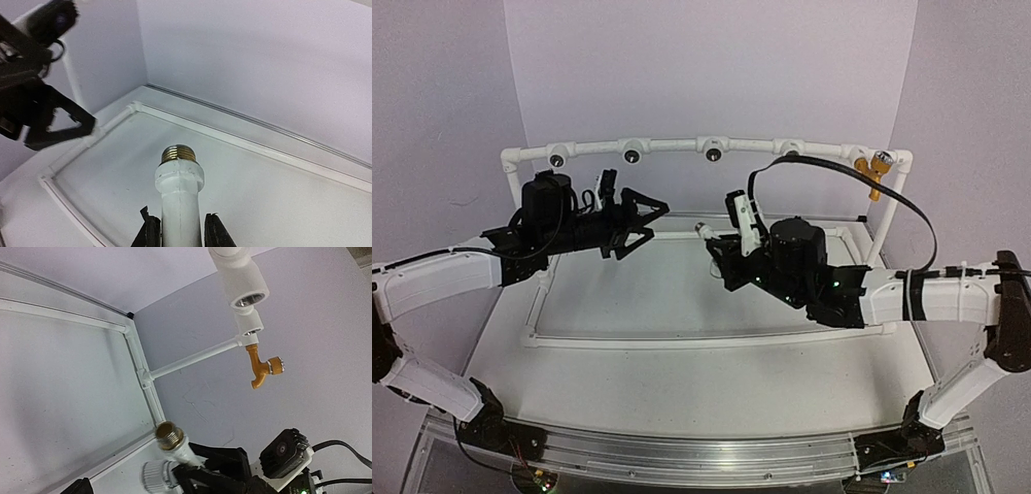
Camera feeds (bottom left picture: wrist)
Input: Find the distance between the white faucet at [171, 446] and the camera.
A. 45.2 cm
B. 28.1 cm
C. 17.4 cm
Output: C
